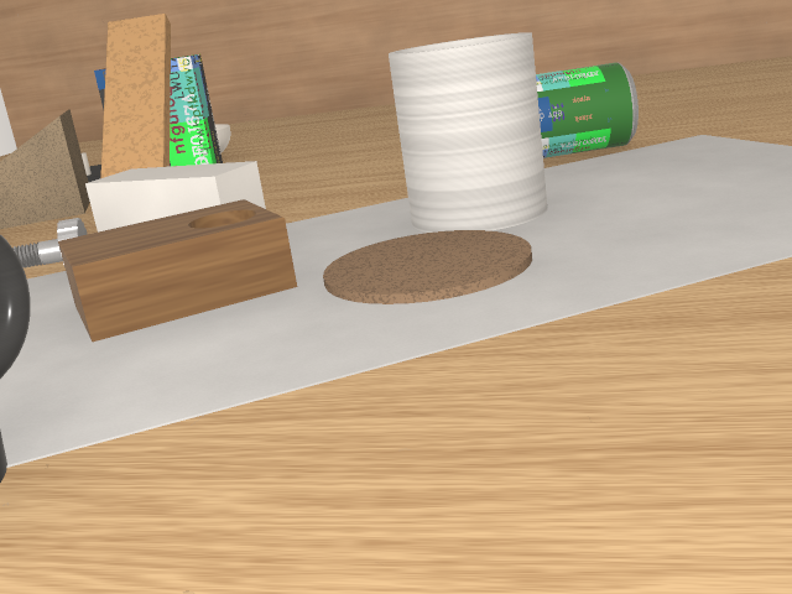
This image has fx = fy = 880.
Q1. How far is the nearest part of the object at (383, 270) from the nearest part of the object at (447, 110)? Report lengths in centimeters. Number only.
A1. 0.8

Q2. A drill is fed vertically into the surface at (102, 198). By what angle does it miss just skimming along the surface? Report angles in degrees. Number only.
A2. 0

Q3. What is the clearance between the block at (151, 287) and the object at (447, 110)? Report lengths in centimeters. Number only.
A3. 7.8

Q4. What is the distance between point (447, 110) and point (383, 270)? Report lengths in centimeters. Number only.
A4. 8.7

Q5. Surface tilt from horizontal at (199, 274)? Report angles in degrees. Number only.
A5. 90

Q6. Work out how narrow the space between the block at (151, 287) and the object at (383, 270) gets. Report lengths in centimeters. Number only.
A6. 1.2

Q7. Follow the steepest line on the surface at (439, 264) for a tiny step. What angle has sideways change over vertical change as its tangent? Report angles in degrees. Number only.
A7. 90

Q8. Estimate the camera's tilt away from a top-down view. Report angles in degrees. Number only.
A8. 72

